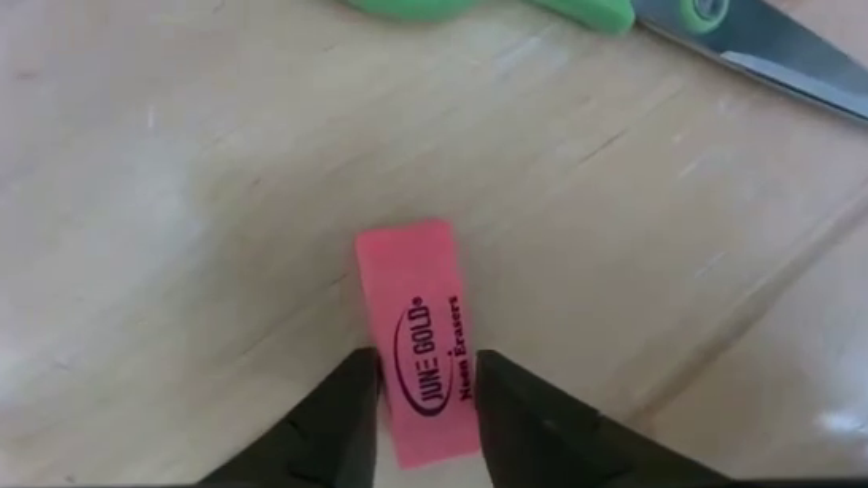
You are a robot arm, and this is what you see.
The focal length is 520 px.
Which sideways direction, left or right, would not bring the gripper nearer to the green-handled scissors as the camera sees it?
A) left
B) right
A)

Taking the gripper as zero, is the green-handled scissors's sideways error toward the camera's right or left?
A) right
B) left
A)

